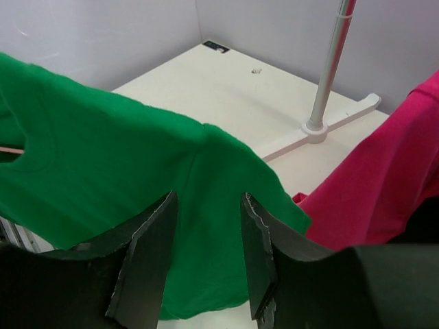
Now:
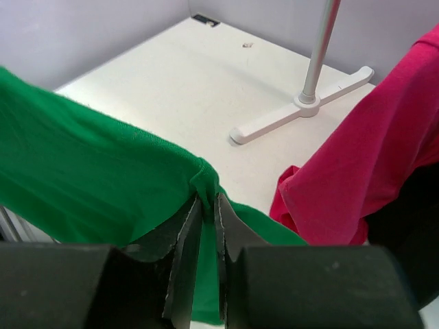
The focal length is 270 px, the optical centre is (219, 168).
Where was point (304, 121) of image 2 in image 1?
[312, 147]
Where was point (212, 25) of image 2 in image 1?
[223, 51]
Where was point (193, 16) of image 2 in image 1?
[204, 43]
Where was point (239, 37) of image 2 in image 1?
[248, 63]
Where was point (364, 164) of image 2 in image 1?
[369, 203]
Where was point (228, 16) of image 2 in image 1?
[238, 43]
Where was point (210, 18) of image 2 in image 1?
[220, 44]
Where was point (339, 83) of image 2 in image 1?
[347, 110]
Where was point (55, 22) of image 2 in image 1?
[74, 50]
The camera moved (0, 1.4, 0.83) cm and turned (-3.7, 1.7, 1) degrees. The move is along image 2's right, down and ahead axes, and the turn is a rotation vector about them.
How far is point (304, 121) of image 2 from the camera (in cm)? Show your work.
In image 1: (312, 147)
Lens distortion: small
Without the rotation = (312, 147) rotated by (3.7, -1.7, -1) degrees = (303, 128)
Parallax in y = 128 - 121 = 7 px, too small to triangulate
Depth by eye ≈ 56.6 cm
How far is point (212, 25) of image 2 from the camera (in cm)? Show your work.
In image 1: (223, 51)
Lens distortion: small
Without the rotation = (223, 51) rotated by (3.7, -1.7, -1) degrees = (213, 30)
Parallax in y = 30 - 25 = 5 px, too small to triangulate
Depth by eye ≈ 84.3 cm
